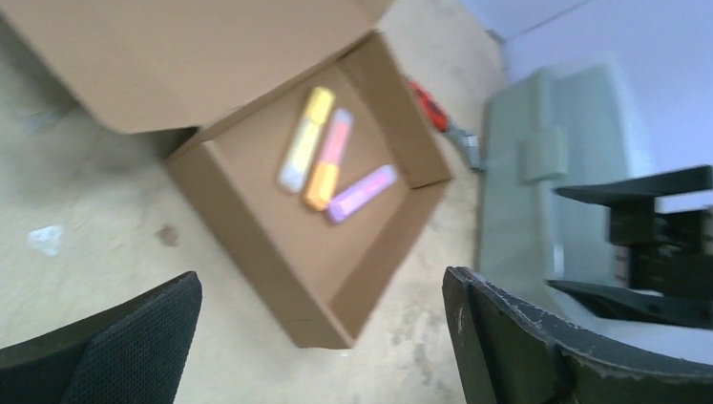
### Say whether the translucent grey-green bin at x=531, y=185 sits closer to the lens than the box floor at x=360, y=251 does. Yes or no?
No.

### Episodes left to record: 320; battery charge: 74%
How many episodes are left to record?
There are 320 episodes left to record.

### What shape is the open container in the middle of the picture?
It is rectangular, with straight sides and an open top.

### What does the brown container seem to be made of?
Brown cardboard

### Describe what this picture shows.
An open brown box holding three small colourful sticks sits on a worn, pale floor, with a red-handled tool and a grey-green bin nearby and dark gripper fingers at the edges.

